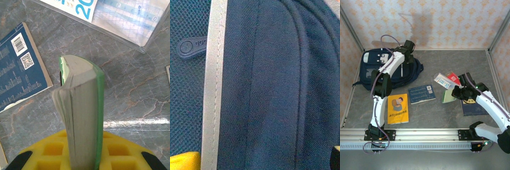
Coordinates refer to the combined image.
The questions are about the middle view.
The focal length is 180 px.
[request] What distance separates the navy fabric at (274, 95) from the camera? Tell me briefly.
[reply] Roughly 10.6 centimetres.
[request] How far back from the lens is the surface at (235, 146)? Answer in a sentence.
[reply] It's roughly 9.7 centimetres from the lens.
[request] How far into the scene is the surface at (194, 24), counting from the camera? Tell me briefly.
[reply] Approximately 10.5 centimetres.
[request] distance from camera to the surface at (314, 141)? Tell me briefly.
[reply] Depth: 11.4 centimetres.
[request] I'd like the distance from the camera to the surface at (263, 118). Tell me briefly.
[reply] About 10.5 centimetres.
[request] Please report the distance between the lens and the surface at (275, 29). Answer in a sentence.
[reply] It's 11.2 centimetres away.
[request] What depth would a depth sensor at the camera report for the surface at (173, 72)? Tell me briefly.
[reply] About 10.3 centimetres from the camera.
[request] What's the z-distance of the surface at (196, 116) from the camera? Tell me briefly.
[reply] 10.0 centimetres, roughly.
